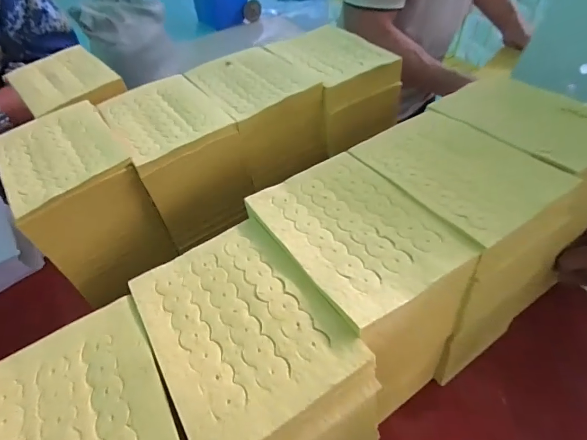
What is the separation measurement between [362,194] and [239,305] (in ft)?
0.48

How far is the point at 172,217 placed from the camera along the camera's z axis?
16.25 inches

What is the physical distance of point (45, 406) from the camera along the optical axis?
0.764ft

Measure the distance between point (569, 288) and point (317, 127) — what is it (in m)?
0.39

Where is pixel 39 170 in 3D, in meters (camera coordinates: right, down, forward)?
(-0.264, -0.052, 0.371)

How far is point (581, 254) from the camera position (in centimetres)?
42.0

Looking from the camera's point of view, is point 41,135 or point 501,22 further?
point 501,22

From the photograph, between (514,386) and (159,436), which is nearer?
(159,436)

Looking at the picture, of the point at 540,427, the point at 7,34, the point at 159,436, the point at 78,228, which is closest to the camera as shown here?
the point at 159,436

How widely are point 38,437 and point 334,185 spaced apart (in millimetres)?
285

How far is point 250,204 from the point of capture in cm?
33.0

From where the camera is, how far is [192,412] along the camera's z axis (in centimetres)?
21.8

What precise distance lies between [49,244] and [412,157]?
369mm

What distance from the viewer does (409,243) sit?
291mm

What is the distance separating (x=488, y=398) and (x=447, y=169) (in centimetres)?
27.1

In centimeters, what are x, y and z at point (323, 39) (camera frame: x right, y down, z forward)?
(4.3, -26.3, 53.5)

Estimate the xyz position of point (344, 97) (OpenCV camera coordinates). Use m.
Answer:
(0.062, -0.152, 0.456)

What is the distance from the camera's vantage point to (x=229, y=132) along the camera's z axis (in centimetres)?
40.2

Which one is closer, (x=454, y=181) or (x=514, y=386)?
(x=454, y=181)

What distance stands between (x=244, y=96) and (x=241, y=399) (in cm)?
33.7

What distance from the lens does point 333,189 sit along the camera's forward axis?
0.34 m

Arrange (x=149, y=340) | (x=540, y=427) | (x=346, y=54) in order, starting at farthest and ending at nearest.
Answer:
(x=346, y=54) → (x=540, y=427) → (x=149, y=340)

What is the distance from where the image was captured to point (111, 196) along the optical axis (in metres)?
0.37
